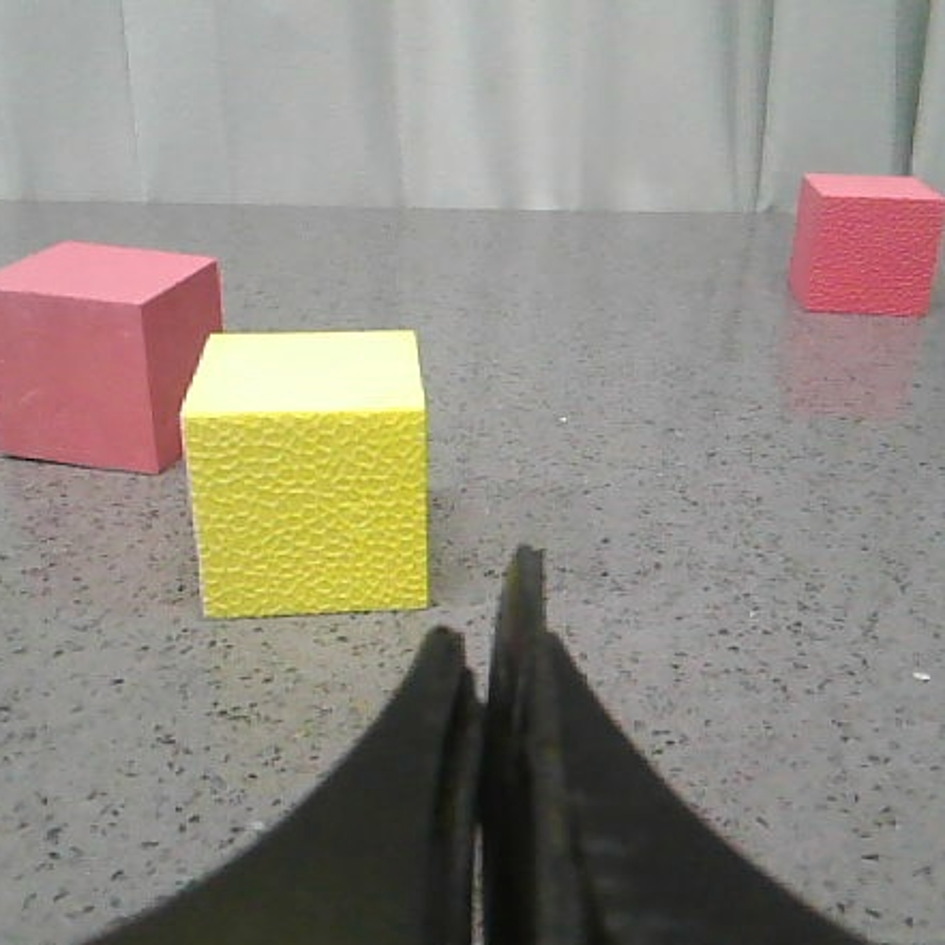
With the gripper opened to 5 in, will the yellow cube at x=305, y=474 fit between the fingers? Yep.
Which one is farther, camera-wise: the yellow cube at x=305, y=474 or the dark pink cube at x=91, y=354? dark pink cube
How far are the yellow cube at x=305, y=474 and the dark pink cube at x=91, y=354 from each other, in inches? 4.7
